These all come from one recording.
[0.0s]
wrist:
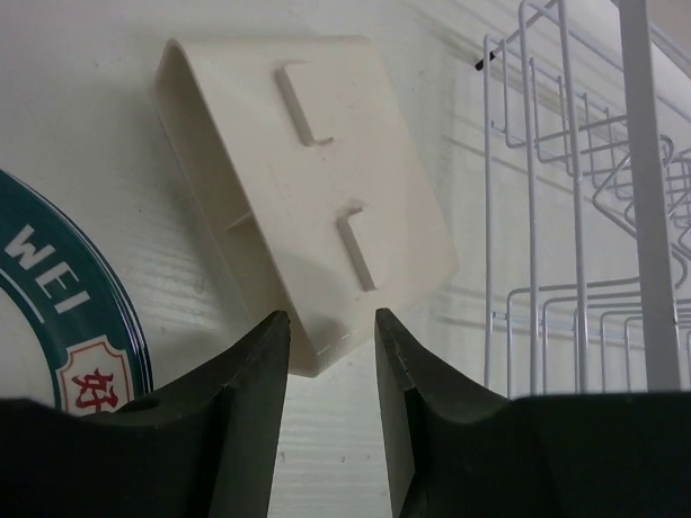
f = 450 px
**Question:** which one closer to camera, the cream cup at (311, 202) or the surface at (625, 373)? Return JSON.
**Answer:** {"value": "cream cup at (311, 202)"}

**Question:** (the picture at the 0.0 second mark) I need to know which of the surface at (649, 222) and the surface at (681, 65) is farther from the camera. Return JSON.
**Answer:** {"value": "surface at (681, 65)"}

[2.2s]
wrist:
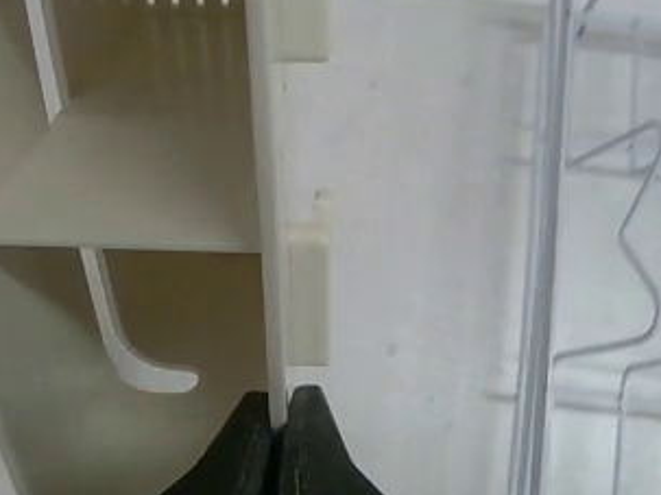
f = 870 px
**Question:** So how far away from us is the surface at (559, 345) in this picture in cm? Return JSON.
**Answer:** {"value_cm": 38.5}

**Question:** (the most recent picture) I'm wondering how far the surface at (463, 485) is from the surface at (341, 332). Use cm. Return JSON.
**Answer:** {"value_cm": 8.4}

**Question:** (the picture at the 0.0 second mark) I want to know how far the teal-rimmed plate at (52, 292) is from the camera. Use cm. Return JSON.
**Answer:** {"value_cm": 13.4}

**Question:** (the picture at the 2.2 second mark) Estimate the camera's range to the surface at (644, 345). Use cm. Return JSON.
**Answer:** {"value_cm": 38.7}

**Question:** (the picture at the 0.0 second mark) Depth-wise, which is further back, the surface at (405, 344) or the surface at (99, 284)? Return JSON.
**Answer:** {"value": "surface at (99, 284)"}

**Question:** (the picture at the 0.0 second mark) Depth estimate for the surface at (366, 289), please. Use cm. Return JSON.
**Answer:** {"value_cm": 16.8}

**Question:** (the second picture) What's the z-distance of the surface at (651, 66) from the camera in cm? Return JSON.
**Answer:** {"value_cm": 42.1}

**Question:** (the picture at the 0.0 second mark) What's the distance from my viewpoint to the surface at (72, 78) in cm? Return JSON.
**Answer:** {"value_cm": 16.6}

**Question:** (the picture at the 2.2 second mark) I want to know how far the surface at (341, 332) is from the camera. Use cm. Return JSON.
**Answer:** {"value_cm": 37.9}

